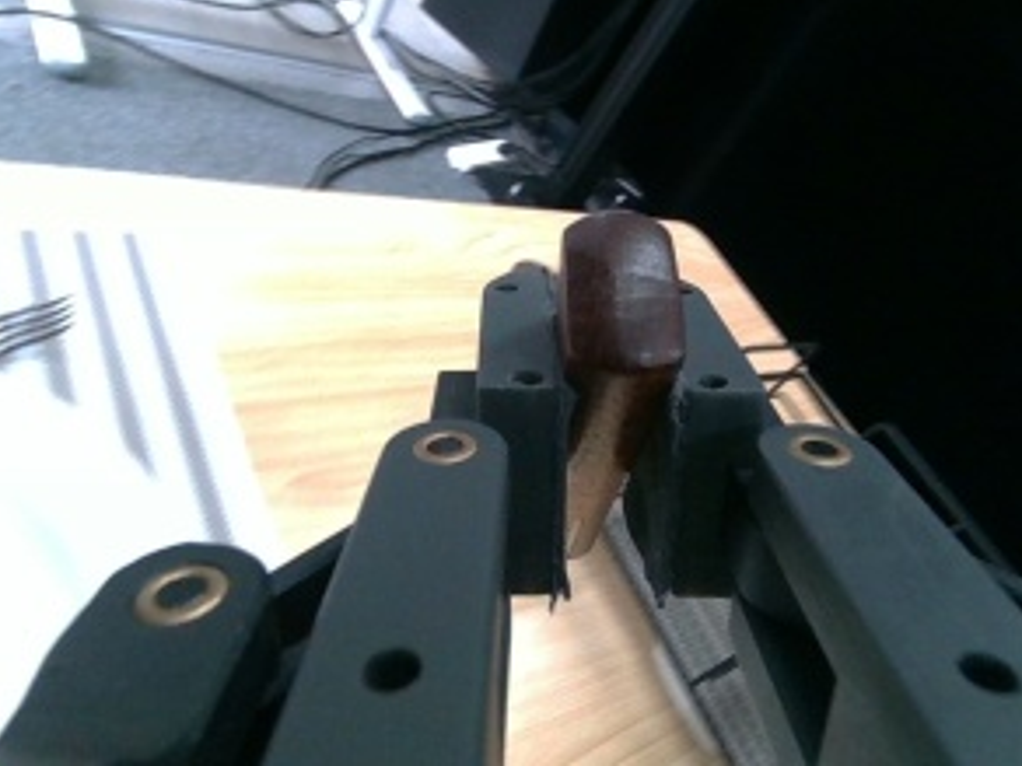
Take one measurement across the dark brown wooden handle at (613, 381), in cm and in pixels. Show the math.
Physical size: about 1.1 cm
Edge pixels: (572, 384), (673, 379)
Size in the image = sqrt((673 - 572)^2 + (384 - 379)^2) = 101 px
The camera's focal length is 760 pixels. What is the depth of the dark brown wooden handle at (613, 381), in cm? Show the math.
Distance from the camera = focal length * physical size / size in the image = 760 * 1.1 / 101 = 8.3 cm
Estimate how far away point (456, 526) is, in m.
0.064
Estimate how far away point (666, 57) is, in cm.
162.1
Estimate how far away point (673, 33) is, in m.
1.564
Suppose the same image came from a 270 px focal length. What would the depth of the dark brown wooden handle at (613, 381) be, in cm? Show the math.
Distance from the camera = focal length * physical size / size in the image = 270 * 1.1 / 101 = 2.9 cm
